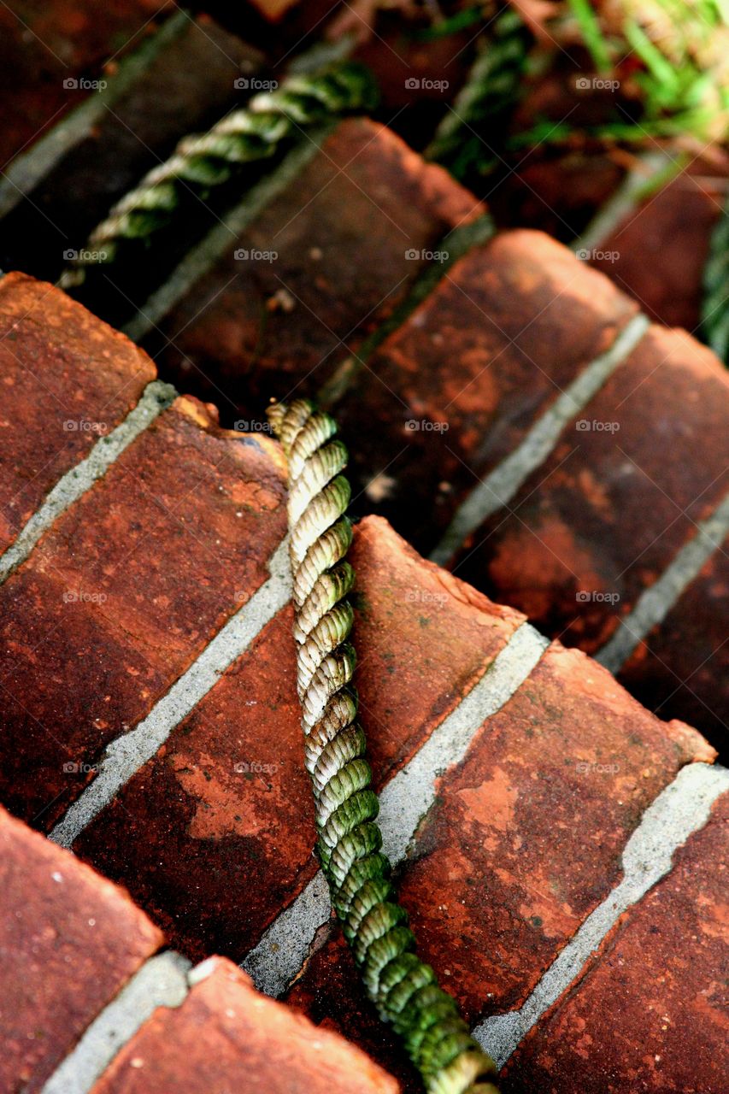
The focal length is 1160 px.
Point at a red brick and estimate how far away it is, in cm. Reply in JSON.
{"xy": [272, 812], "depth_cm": 35.2}
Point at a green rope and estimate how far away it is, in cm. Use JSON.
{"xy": [223, 156], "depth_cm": 42.6}
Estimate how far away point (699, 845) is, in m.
0.35
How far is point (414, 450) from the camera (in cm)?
43.7
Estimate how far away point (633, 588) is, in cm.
43.6
